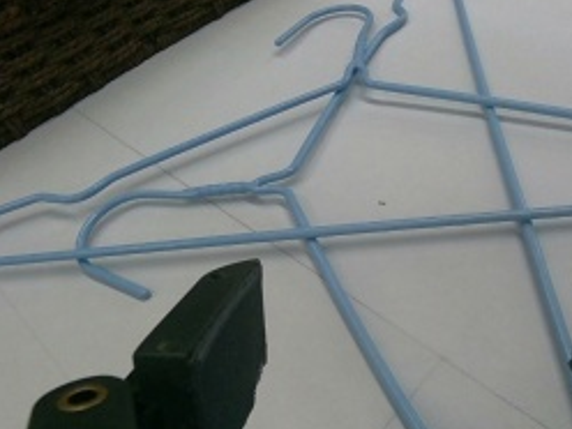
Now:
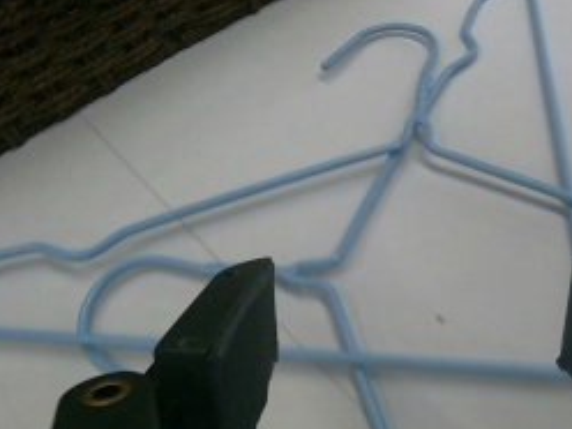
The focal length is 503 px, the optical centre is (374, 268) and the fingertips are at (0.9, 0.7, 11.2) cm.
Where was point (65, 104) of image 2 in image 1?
[61, 99]
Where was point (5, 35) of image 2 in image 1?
[7, 39]
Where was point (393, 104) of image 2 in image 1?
[337, 65]
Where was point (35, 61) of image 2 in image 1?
[33, 61]
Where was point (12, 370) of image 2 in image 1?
[21, 290]
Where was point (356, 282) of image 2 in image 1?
[310, 188]
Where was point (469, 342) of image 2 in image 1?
[407, 215]
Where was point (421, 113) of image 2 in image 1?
[360, 62]
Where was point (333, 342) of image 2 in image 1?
[288, 226]
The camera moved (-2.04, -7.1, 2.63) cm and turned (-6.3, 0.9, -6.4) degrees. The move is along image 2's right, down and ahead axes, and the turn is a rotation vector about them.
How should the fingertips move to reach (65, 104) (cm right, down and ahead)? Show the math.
In image 1: (61, 99)
Lens distortion: small
Without the rotation = (61, 99) rotated by (6.3, -0.9, 6.4) degrees = (59, -4)
Disparity in y = -4 - 104 = -108 px
Pixels from centre = -4 - 268 = -272 px
Depth = (focal length · move down - pixels from centre · move ahead) / disparity = (503 · (-7.1) - (-272) · 2.63) / (-108) = (-3571.3 - (-715.36)) / (-108) = -2855.94 / (-108) = 26.4 cm
Right of the camera ≈ -16.4 cm
Down from the camera ≈ -8.7 cm
From the fingertips = (right, down, depth) - fingertips = (-16.4, -8.7, 26.4) - (0.9, 0.7, 11.2) = (-17.3, -9.4, 15.2) cm
Is that point where the fingertips would close? no
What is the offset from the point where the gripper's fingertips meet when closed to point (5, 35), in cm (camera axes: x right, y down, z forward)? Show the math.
In image 1: (7, 39)
Lens distortion: small
Without the rotation = (7, 39) rotated by (6.3, -0.9, 6.4) degrees = (4, -79)
Disparity in y = -79 - 35 = -114 px
Pixels from centre = -79 - 268 = -347 px
Depth = (focal length · move down - pixels from centre · move ahead) / disparity = (503 · (-7.1) - (-347) · 2.63) / (-114) = (-3571.3 - (-912.61)) / (-114) = -2658.69 / (-114) = 23.3 cm
Right of the camera ≈ -17.3 cm
Down from the camera ≈ -10.9 cm
From the fingertips = (right, down, depth) - fingertips = (-17.3, -10.9, 23.3) - (0.9, 0.7, 11.2) = (-18.2, -11.6, 12.1) cm
Is that point where the fingertips would close? no
